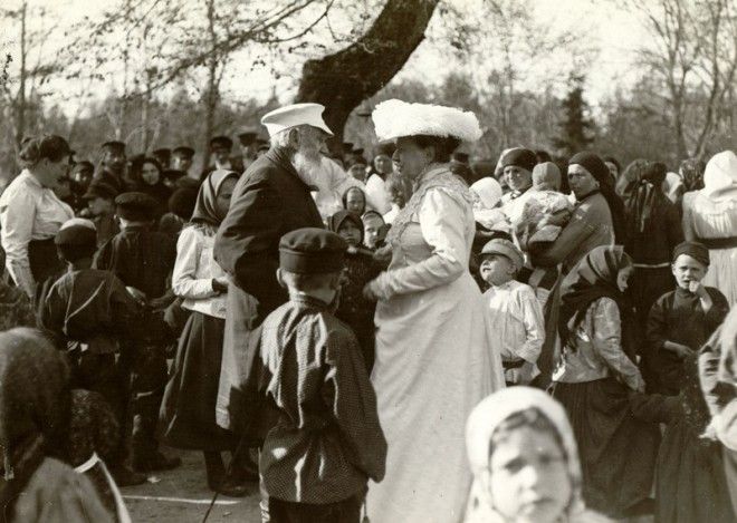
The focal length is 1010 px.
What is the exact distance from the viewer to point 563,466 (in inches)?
101

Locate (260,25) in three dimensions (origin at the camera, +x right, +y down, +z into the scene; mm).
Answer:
(-1074, -2360, 10078)

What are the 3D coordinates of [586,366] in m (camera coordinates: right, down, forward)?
(1.23, 0.59, 5.70)

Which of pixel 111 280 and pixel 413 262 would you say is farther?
pixel 111 280

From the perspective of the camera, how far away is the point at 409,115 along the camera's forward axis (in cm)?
475

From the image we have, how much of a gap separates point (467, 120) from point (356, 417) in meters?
1.72

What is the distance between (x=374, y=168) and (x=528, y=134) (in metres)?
35.2

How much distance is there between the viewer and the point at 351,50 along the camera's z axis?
10156 mm

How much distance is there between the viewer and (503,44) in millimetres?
18812

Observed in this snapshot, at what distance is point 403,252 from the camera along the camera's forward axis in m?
4.87

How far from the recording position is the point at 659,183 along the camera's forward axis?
802 centimetres

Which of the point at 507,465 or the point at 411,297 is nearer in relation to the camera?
the point at 507,465

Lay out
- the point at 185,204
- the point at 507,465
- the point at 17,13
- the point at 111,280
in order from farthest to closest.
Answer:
the point at 17,13 > the point at 185,204 > the point at 111,280 > the point at 507,465

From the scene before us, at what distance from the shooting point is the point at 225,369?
495 centimetres

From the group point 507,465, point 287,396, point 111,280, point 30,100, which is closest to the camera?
point 507,465

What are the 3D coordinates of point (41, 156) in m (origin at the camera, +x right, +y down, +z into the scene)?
(-2.11, -0.68, 6.52)

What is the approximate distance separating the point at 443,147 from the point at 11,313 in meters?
2.41

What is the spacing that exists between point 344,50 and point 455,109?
5.63 m

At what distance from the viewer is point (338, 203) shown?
322 inches

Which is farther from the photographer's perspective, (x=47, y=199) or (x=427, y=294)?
(x=47, y=199)

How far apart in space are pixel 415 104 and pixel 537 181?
2400 mm

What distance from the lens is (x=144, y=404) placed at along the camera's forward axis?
6488 millimetres

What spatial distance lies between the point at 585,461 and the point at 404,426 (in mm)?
1388
